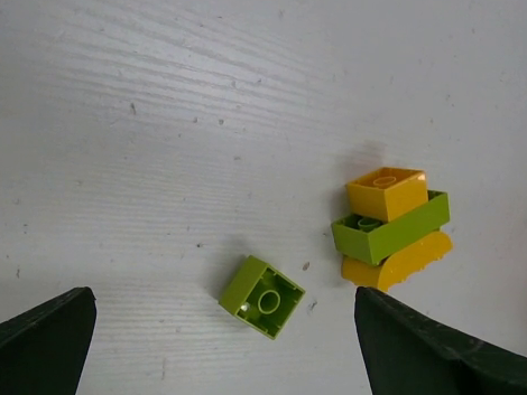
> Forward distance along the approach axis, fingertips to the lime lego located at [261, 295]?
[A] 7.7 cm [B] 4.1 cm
B
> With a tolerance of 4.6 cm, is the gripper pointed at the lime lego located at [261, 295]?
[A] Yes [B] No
B
